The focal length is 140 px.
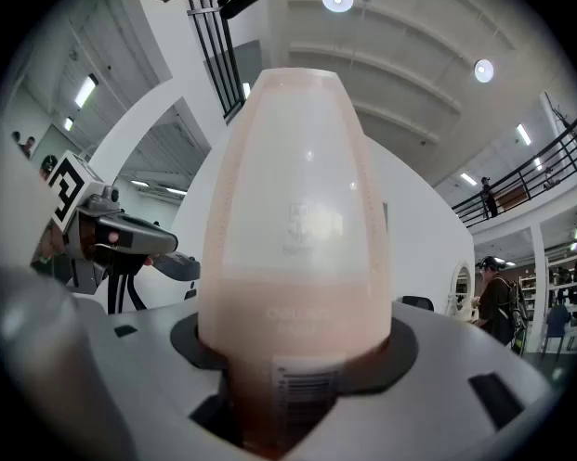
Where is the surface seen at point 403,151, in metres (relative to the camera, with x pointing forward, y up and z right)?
(2.870, 2.170, 3.170)

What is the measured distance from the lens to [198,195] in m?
1.275

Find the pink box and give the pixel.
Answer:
(296, 240)

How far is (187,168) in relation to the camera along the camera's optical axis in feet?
6.540

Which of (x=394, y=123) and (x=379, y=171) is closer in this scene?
(x=379, y=171)

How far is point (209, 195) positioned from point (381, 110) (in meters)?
4.825

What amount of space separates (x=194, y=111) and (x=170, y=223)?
2085 millimetres

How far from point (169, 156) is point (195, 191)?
1.413 metres

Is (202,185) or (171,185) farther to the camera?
(171,185)

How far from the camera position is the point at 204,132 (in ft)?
4.116

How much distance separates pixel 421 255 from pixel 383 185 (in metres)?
0.825

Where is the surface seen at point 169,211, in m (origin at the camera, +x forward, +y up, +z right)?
(2.309, 0.352, -2.359)

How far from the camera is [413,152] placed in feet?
9.536

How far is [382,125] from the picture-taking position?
120.26 inches

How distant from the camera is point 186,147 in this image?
1529 mm

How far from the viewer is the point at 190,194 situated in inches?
50.59

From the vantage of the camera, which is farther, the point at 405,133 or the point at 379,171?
the point at 405,133

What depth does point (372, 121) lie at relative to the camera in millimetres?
3114
